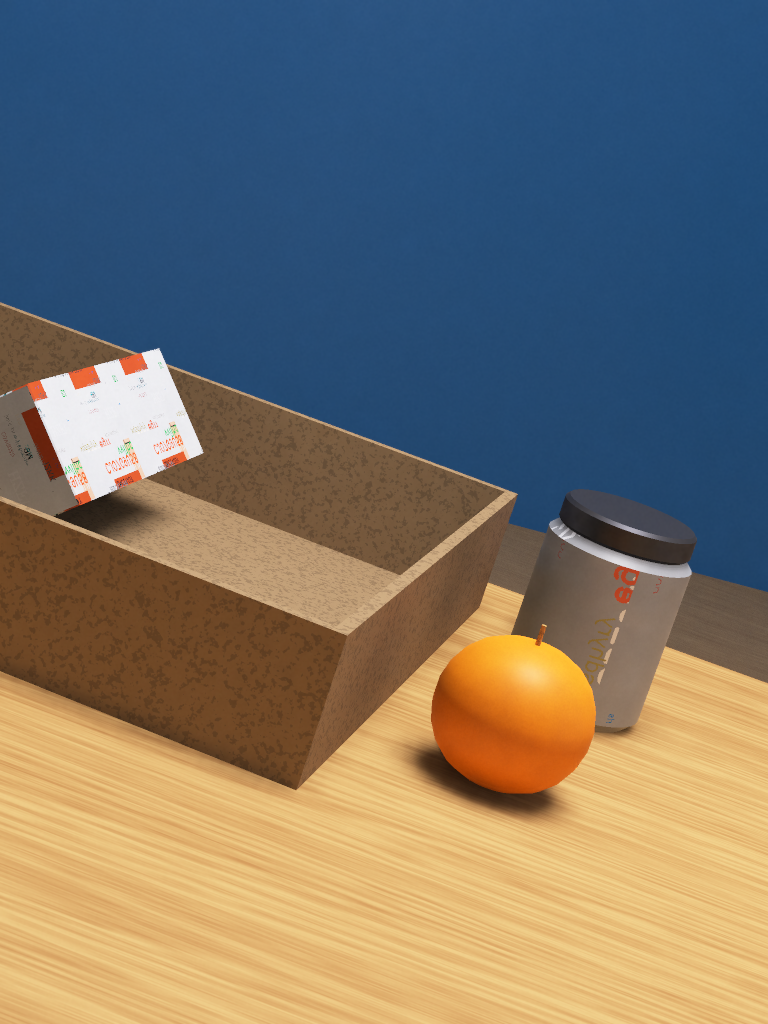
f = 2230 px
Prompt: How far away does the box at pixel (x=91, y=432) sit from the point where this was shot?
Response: 46.3 inches

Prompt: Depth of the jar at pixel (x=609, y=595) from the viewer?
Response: 46.1 inches

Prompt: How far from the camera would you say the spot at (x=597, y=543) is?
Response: 46.2 inches

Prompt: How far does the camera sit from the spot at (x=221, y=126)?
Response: 165.7 inches

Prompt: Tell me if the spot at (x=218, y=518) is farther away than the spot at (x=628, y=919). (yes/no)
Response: yes

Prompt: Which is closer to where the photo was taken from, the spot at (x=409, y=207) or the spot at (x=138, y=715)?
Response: the spot at (x=138, y=715)

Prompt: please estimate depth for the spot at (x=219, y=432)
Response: 54.3 inches

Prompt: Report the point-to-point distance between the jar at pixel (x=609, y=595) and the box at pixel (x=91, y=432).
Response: 11.3 inches

